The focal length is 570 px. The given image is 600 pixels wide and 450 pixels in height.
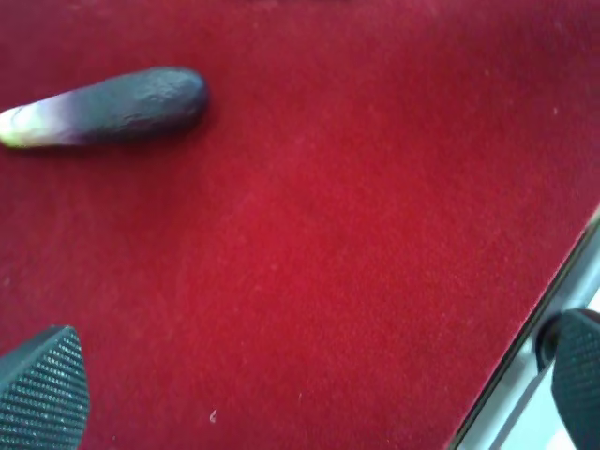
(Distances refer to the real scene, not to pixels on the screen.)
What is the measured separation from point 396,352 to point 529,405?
0.818 feet

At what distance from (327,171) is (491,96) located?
0.128 metres

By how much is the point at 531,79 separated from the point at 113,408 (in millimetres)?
360

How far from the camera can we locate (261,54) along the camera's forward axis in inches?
16.83

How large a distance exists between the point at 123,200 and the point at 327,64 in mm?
177

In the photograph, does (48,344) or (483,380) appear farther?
(483,380)

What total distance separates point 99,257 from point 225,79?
0.513 feet

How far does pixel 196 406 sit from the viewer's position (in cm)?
36.1

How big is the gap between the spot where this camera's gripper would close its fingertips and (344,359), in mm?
250

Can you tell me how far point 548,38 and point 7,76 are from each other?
403 mm

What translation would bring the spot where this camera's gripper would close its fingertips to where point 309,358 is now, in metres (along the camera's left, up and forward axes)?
(-0.001, -0.056, 0.244)

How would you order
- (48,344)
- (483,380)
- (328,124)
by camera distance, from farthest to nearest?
(328,124), (483,380), (48,344)

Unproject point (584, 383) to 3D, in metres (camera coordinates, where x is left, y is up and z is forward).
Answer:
(-0.053, -0.030, 0.109)

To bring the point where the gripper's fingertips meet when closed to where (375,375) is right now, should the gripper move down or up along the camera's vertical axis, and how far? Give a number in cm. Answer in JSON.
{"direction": "down", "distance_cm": 6.5}

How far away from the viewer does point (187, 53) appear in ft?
1.417

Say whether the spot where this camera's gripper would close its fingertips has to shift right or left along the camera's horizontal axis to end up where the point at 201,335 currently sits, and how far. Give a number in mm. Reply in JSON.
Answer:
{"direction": "left", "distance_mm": 70}

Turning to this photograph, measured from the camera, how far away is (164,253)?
390mm

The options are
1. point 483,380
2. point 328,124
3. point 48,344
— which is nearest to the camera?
point 48,344

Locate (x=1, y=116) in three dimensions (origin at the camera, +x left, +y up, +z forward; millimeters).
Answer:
(210, 76, 403)

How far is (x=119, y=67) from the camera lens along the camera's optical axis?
432 millimetres

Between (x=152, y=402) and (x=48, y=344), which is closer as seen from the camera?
(x=48, y=344)

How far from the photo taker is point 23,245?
39.9cm

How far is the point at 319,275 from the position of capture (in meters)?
0.378

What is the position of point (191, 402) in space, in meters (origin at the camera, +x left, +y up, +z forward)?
(0.070, -0.111, 0.361)

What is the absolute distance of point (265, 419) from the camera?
355 millimetres

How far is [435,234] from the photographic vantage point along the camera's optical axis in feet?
1.252
